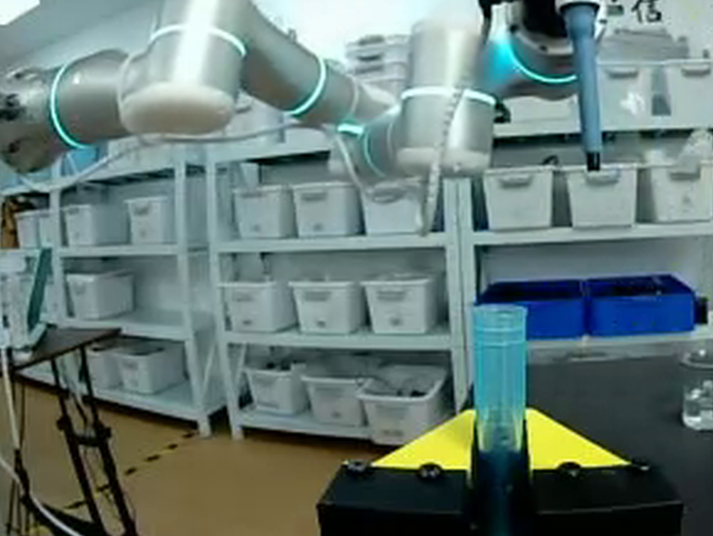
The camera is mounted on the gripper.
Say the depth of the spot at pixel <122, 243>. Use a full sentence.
The spot at pixel <122, 243> lies at roughly 3.010 meters from the camera.
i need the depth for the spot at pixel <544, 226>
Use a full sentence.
The spot at pixel <544, 226> has a depth from the camera of 1.855 meters.
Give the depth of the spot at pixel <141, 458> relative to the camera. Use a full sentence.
From the lens, the spot at pixel <141, 458> is about 2.259 meters away.
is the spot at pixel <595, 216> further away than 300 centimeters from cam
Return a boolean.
false
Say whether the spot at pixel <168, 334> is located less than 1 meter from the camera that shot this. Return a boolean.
false
